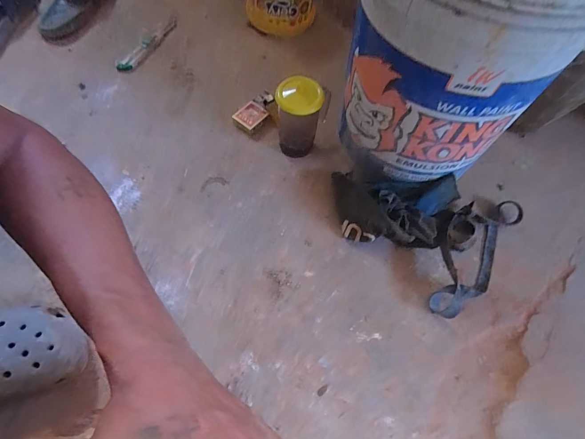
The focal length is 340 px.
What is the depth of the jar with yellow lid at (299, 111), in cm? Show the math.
Opposite edges: (305, 75), (284, 154)
True span ≈ 14.5 cm
Span in pixels = √((305 − 284)² + (154 − 75)²) = 82 px
Distance from the camera = focal length × true span ÷ span in pixels = 340 × 14.5 ÷ 82 = 60.1 cm
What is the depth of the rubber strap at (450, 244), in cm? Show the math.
Opposite edges: (504, 200), (444, 318)
True span ≈ 22.0 cm
Span in pixels = √((504 − 444)² + (318 − 200)²) = 132 px
Distance from the camera = focal length × true span ÷ span in pixels = 340 × 22.0 ÷ 132 = 56.7 cm
